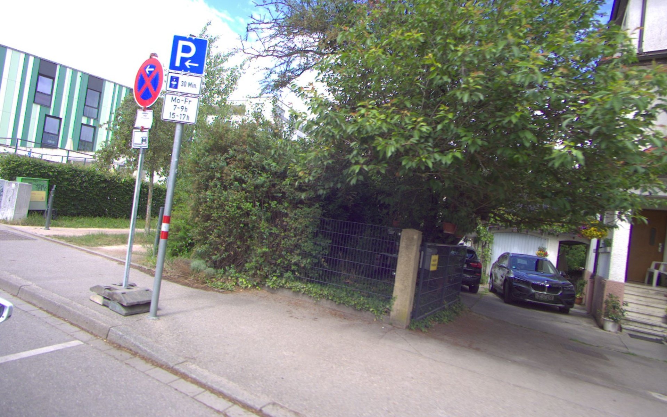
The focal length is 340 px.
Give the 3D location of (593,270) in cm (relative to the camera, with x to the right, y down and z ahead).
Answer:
(953, 187, 1261)

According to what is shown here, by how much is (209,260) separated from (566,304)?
32.1 feet

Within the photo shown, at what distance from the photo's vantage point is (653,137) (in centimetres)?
299

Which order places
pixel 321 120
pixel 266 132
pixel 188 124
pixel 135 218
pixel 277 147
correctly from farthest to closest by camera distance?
1. pixel 135 218
2. pixel 266 132
3. pixel 277 147
4. pixel 188 124
5. pixel 321 120

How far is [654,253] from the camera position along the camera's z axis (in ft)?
33.5

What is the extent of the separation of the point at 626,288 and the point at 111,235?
44.8ft

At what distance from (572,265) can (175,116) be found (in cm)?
2348

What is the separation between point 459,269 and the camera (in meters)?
7.36

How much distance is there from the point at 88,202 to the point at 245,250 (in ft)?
33.4

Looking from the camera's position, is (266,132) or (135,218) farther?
(135,218)

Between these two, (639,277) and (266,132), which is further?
(639,277)

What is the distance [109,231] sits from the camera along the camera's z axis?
11.3 meters

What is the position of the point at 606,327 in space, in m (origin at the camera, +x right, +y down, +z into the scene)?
(6.54, 2.54, 8.26)

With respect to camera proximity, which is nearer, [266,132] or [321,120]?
[321,120]

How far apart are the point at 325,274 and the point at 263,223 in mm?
1992

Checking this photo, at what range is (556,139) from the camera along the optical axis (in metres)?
3.50

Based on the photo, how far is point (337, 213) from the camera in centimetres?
781

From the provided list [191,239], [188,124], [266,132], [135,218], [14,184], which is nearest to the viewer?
[188,124]

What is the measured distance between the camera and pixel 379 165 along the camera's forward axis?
12.7ft

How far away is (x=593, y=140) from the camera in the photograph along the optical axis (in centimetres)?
325

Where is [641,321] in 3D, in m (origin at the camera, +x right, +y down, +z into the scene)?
(7.32, 2.38, 8.21)

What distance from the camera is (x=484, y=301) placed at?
34.2 feet

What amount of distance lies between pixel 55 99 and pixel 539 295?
129 ft
